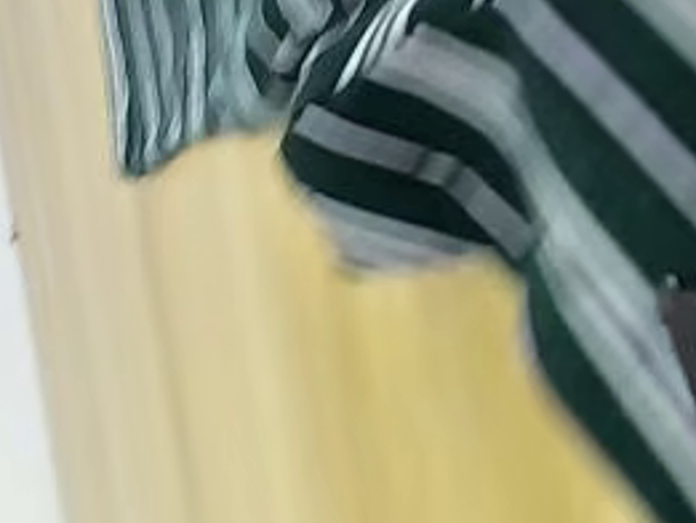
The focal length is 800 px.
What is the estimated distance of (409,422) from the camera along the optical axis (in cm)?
21.1

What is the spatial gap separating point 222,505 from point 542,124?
255 mm

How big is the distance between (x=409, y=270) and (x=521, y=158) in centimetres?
5.2

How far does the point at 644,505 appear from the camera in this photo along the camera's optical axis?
0.497ft

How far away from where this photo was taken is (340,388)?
0.239 metres

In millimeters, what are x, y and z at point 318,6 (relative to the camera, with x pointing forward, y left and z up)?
(204, 8, 65)

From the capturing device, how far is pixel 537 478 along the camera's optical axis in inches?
6.87

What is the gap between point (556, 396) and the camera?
161mm

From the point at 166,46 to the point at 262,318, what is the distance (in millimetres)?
117

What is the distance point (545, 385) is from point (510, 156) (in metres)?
0.045

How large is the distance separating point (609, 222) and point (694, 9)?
36 mm

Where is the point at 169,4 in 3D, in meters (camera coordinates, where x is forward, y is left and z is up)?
(0.300, 0.069, 0.100)

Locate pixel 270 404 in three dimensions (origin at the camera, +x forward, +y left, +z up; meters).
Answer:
(0.284, 0.028, -0.050)

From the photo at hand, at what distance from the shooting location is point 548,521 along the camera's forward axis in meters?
0.175

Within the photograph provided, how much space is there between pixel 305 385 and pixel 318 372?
0.039ft

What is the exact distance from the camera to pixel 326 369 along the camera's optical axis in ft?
0.799

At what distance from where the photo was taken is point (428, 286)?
0.194 metres

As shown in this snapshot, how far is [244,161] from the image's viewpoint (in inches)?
10.75
